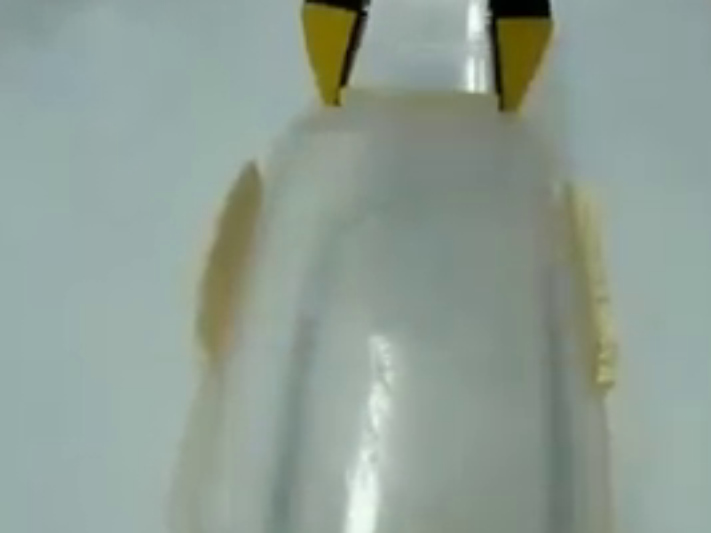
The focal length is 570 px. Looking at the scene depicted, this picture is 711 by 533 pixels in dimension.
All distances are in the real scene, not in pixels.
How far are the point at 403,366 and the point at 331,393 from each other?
2.1cm

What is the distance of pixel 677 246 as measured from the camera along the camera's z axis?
234 millimetres

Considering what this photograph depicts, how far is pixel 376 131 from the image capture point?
230 mm

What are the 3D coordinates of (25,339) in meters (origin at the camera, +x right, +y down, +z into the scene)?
(-0.181, 0.033, 0.271)

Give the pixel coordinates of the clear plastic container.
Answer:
(398, 358)

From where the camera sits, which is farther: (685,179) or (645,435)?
(685,179)

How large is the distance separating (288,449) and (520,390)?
6.5cm

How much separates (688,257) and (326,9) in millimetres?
189

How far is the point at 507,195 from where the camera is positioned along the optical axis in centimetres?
20.5

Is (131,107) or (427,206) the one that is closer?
(427,206)

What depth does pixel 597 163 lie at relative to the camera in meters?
0.271

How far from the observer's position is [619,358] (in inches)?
8.17

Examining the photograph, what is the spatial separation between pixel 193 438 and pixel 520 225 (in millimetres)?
148

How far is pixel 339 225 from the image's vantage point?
19.8 centimetres

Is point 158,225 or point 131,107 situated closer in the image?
point 158,225

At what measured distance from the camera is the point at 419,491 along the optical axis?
131 millimetres

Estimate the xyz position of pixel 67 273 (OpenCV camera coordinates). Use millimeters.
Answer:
(-163, -1, 292)

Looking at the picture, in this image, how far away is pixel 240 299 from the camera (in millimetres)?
176
